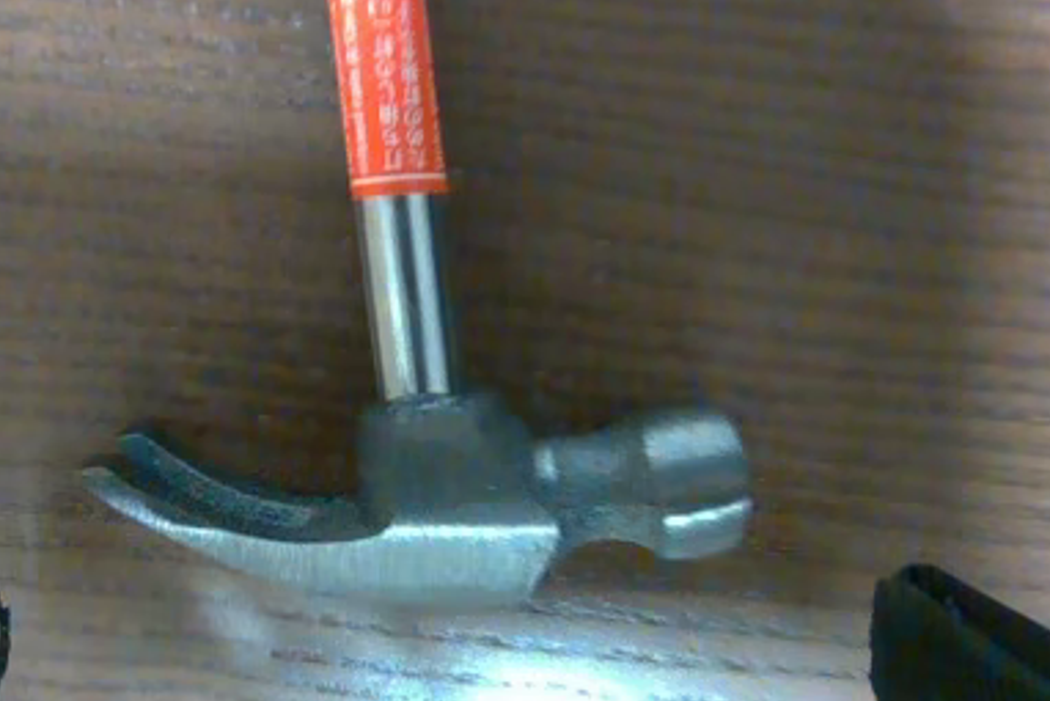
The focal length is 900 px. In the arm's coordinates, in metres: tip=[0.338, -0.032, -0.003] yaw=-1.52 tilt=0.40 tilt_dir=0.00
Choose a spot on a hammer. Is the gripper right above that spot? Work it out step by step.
Hammer: at (485, 498)
Going straight down, the gripper lands at: (431, 612)
Gap right in the picture ≈ 0.005 m
Gap up in the picture ≈ 0.014 m
Picture right, in the arm's axes = (cos(yaw), sin(yaw)) = (cos(-1.52), sin(-1.52)) = (0.051, -0.999)
Picture up, in the arm's axes = (-sin(yaw), cos(yaw)) = (0.999, 0.051)
Move = gap right · picture right + gap up · picture up = 0.005 · (0.051, -0.999) + 0.014 · (0.999, 0.051) = (0.014, -0.004) m
Target = tip + move = (0.338, -0.032) + (0.014, -0.004) = (0.352, -0.036) m
Distance to move = √(0.014² + (-0.004)²) = 0.015 m
Lined up (within 0.02 m)? 0.015 < 0.02, so yes
